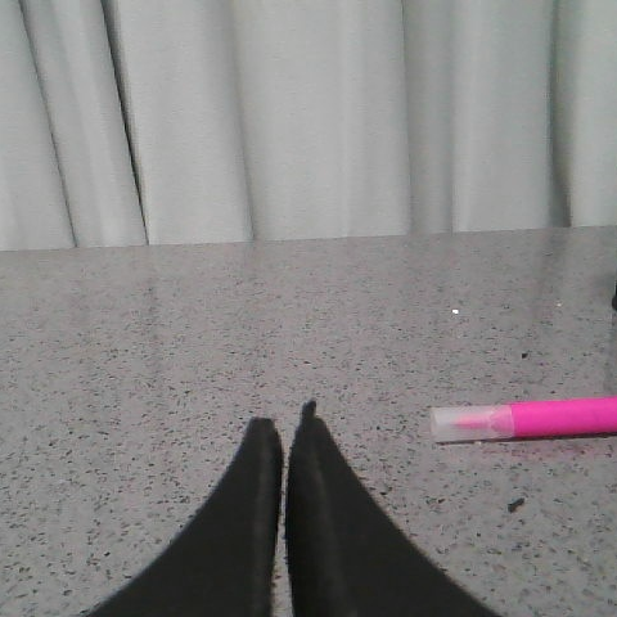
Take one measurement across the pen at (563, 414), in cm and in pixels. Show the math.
Actual span ≈ 1.5 cm
Edge pixels: (563, 400), (565, 435)
Span in the image = sqrt((565 - 563)^2 + (435 - 400)^2) = 35 px
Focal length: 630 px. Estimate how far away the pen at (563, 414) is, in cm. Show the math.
Distance = focal length * actual span / span in the image = 630 * 1.5 / 35 = 27.0 cm
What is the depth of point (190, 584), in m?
0.07
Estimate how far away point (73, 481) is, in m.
0.28
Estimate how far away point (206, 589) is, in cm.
6.4
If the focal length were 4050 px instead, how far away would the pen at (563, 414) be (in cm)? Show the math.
Distance = focal length * actual span / span in the image = 4050 * 1.5 / 35 = 173.6 cm
